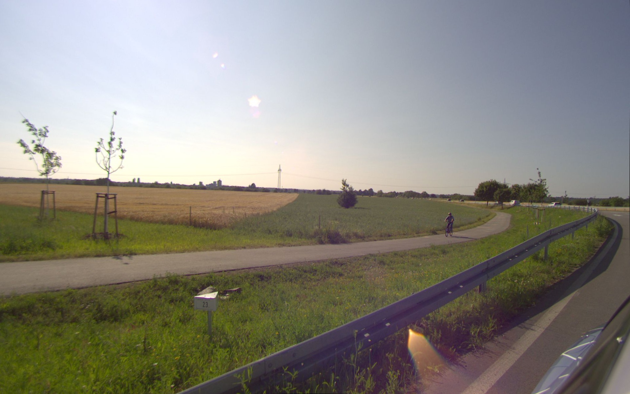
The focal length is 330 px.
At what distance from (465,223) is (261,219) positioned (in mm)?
25917

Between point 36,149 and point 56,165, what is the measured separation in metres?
1.31

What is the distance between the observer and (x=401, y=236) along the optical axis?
20832 millimetres

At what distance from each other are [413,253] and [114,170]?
41.8 ft

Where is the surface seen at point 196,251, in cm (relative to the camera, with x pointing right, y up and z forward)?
(-374, -186, 1067)

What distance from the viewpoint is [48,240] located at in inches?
391

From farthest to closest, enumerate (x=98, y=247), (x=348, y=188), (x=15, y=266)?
(x=348, y=188)
(x=98, y=247)
(x=15, y=266)

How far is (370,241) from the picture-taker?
17.4 meters

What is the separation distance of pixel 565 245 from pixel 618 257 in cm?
108

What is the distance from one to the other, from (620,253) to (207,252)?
11.9 m

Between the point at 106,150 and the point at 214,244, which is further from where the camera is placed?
the point at 106,150

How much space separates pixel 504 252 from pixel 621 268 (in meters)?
2.15

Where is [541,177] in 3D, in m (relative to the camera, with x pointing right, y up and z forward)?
(25.98, 1.69, 36.61)

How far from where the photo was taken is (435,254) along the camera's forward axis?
550 inches

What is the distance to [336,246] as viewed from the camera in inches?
568

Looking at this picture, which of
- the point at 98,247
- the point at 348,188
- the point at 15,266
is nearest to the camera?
the point at 15,266

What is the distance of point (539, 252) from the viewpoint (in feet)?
25.5

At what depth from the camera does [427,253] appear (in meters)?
13.7

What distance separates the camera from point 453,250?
15.6 meters

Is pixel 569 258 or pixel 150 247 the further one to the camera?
pixel 150 247

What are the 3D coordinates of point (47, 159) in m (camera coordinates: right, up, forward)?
(-15.39, 1.90, 19.06)

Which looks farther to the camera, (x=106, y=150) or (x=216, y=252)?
(x=106, y=150)

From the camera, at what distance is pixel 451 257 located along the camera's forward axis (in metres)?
13.3
